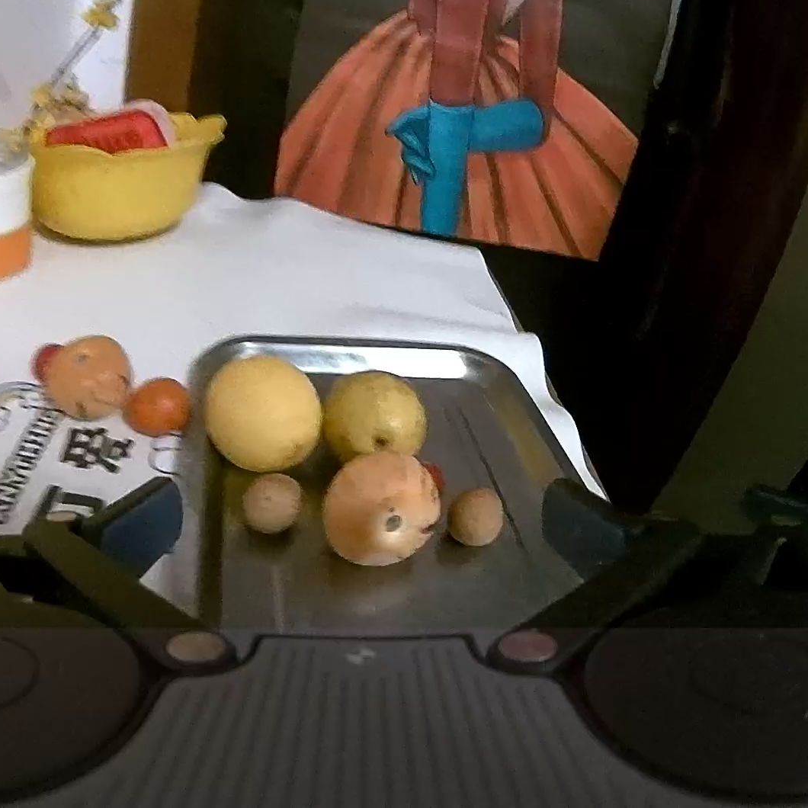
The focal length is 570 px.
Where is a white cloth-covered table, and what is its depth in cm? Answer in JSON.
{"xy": [342, 275], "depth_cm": 49.8}
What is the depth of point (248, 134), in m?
0.799
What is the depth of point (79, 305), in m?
0.378
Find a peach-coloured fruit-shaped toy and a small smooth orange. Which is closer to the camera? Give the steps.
Peach-coloured fruit-shaped toy: pixel (382, 509), depth ≈ 21.9 cm
Small smooth orange: pixel (159, 405), depth ≈ 27.2 cm
Comparison: 21.9 < 27.2
Closer to the camera: peach-coloured fruit-shaped toy
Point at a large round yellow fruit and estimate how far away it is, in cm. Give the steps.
Location: (264, 414)
Edge pixels: (213, 376), (311, 453)
Apparent span = √((311 - 213)² + (453 - 376)²) = 125 px
True span ≈ 5.9 cm
Distance = focal length × true span / apparent span = 570 × 5.9 / 125 = 26.9 cm
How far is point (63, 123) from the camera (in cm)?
40.0
